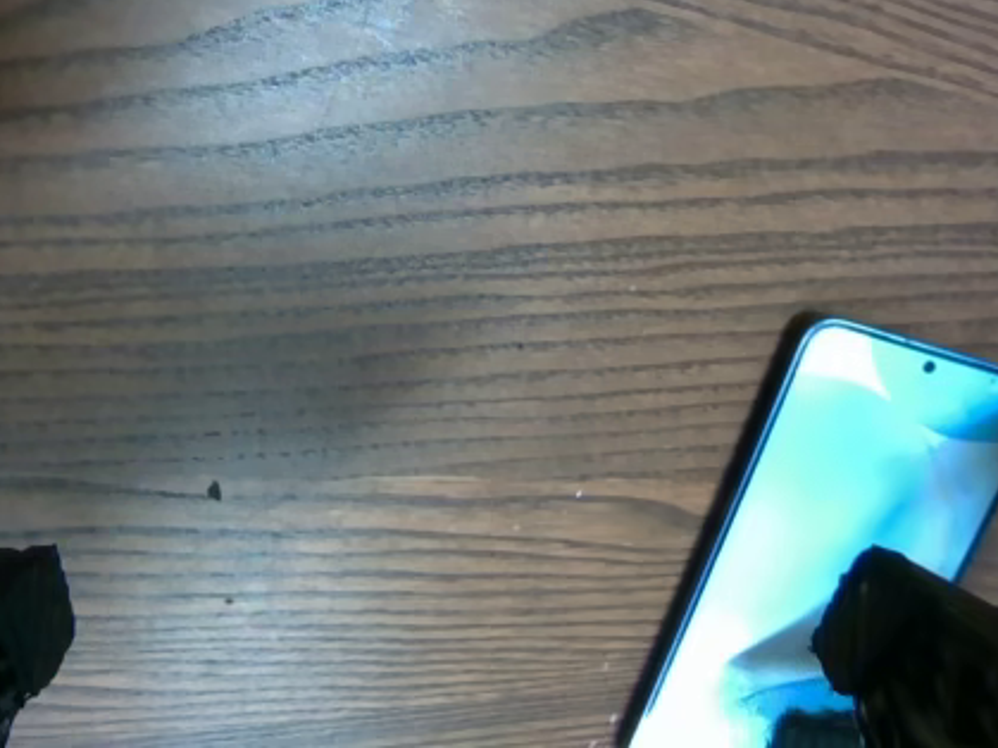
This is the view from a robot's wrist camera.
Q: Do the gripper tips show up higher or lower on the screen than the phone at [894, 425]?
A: lower
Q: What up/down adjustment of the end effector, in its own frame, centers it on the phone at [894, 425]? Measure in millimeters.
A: down: 58 millimetres
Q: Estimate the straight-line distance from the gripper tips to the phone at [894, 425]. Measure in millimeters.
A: 198 millimetres
